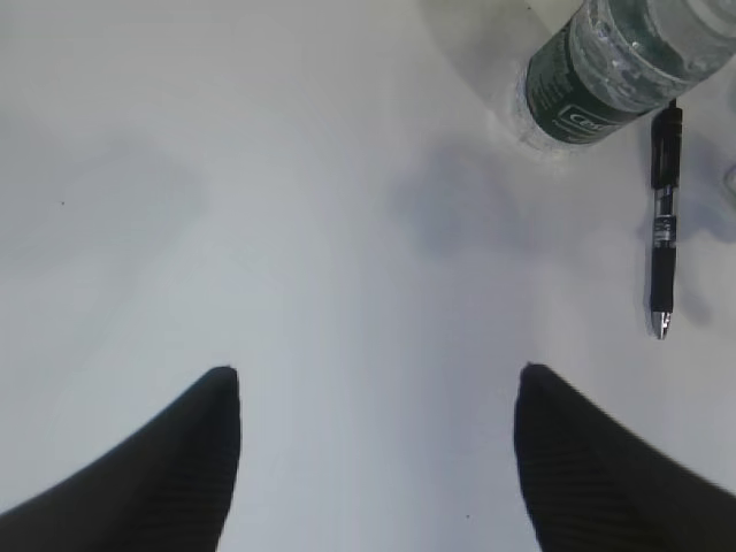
Point (328, 304) has a depth from the camera of 320 mm.
Seen from the camera, point (561, 154) lies at a depth of 342 mm.
Seen from the camera, point (160, 242) lies at a depth of 313 mm.
